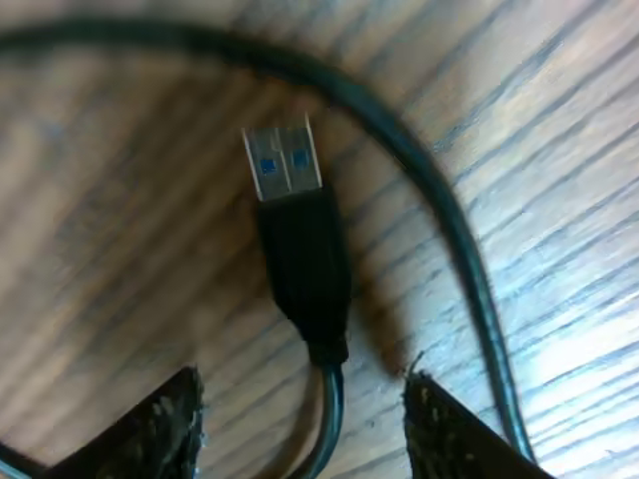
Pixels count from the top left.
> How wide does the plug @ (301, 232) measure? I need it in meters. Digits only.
0.016
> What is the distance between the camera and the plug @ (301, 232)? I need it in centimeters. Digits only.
8.4
